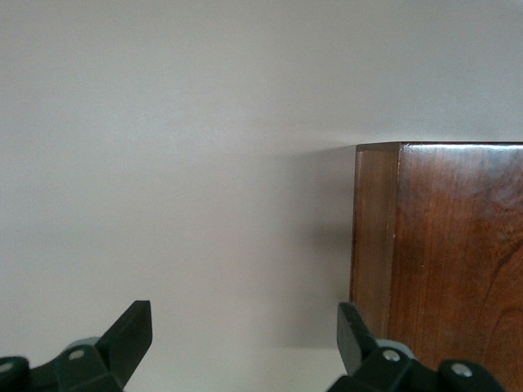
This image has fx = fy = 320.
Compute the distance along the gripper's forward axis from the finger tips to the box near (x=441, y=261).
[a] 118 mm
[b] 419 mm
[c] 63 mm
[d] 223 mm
d
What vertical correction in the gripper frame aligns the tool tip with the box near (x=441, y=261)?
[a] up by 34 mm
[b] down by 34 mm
b
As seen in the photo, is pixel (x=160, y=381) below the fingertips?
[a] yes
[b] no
a
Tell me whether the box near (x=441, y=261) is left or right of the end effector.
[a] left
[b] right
b
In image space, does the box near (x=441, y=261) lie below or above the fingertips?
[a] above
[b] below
a
